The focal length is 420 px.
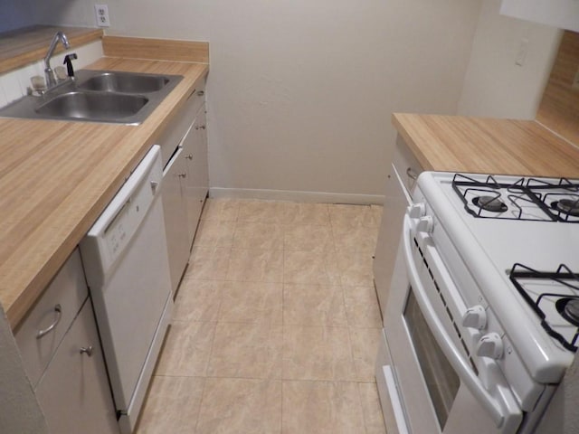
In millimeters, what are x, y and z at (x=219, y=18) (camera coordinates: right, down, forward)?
(-419, -1188, 2484)

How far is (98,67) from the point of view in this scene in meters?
2.33

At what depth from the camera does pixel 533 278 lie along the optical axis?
84 cm

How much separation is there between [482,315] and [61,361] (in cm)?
92

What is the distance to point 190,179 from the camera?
7.45ft

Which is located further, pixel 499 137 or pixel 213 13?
pixel 213 13

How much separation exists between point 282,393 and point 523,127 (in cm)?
154

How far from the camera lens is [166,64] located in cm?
248

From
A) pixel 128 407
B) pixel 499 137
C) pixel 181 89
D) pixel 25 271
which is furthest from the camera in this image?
pixel 181 89

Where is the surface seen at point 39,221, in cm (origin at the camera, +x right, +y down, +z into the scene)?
(-57, 1, 95)

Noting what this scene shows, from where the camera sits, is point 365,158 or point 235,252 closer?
point 235,252

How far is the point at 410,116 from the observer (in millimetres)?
1861

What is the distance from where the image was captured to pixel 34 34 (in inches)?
85.1

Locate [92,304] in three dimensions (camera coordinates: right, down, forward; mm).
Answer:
(-520, 231, 1098)

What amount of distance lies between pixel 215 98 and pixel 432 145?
164cm

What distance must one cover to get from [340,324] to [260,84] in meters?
1.59

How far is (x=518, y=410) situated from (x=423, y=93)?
2.35m

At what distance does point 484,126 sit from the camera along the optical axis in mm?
1791

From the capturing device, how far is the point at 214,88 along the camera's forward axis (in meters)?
2.69

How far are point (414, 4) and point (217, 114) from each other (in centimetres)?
139

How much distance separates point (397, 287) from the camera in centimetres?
140

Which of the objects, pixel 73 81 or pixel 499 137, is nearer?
pixel 499 137

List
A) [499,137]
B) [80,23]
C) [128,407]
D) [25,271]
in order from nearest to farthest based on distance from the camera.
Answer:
[25,271] < [128,407] < [499,137] < [80,23]
